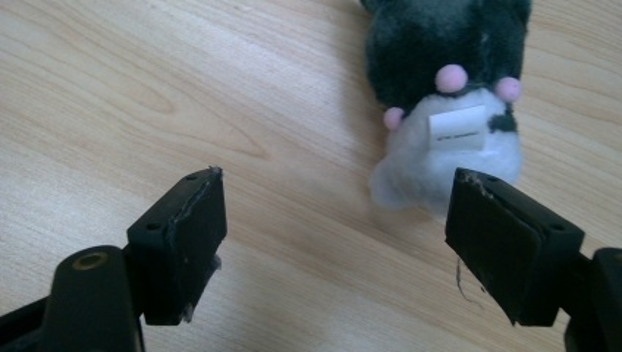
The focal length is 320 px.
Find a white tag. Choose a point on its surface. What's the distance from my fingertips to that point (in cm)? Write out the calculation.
Where the fingertips would meet: at (335, 194), depth ~ 11.2 cm
White tag: at (458, 126), depth ~ 10.1 cm
Ahead = object depth - fingertip depth = 10.1 - 11.2 = -1.1 cm
Right of the fingertips ~ 3.8 cm
Down from the fingertips ~ -2.2 cm
Distance = sqrt(ahead**2 + right**2 + down**2) = sqrt((-1.1)**2 + 3.8**2 + (-2.2)**2) = 4.5 cm
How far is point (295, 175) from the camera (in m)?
0.154
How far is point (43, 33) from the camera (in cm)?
14.7
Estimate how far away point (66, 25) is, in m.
0.149
